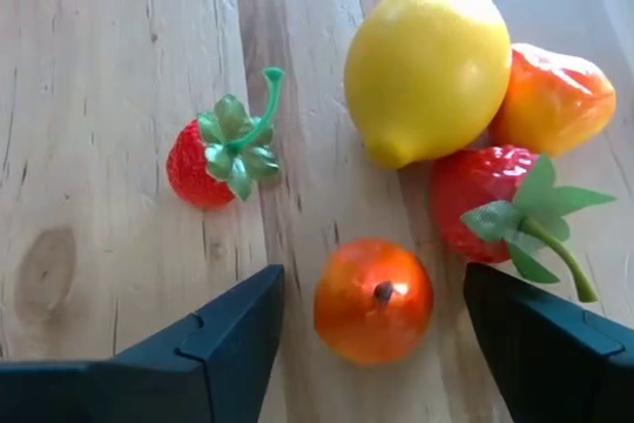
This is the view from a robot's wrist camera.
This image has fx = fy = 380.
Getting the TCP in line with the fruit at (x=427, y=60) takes 0.4 inches to the right and 2.3 inches up.
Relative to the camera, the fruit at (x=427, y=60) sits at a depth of 3.6 inches.
